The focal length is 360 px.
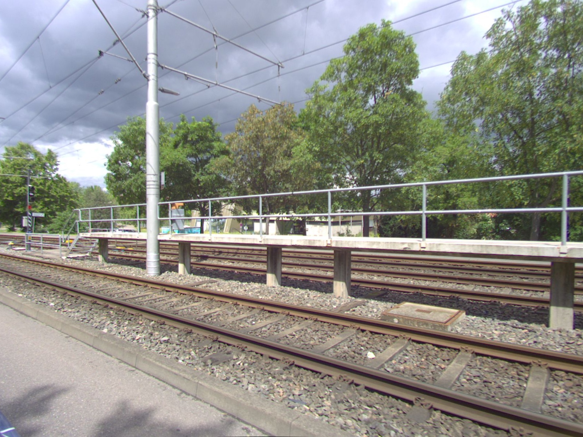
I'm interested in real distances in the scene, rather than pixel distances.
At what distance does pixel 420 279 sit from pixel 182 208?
246 inches

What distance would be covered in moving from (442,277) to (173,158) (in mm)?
19875

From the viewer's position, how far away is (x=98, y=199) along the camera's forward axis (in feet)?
172

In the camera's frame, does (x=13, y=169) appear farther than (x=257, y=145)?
Yes

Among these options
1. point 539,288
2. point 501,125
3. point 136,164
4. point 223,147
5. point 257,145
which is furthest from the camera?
point 136,164

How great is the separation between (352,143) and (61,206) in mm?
58782

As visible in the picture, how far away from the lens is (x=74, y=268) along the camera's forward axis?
35.7ft

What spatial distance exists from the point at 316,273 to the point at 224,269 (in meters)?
2.74

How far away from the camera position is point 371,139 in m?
18.9

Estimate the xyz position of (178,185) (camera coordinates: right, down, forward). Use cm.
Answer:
(-978, -274, 3077)

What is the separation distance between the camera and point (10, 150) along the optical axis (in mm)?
57339

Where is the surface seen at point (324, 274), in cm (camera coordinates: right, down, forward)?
(87, 147, 985)

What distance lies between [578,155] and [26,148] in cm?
7163

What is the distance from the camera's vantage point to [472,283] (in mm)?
8052

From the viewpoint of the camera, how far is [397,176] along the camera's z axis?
18102 millimetres

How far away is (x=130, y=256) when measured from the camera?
1591cm

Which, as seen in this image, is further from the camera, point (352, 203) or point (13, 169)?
point (13, 169)

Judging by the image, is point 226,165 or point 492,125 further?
point 226,165

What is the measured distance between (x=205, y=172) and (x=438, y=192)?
49.4 ft

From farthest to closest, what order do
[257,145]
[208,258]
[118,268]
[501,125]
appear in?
[257,145] > [501,125] > [208,258] > [118,268]

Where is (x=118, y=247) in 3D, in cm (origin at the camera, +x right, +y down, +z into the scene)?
(-894, 147, 1817)

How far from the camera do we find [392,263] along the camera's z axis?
10897 mm

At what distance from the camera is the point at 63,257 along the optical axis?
46.0 ft
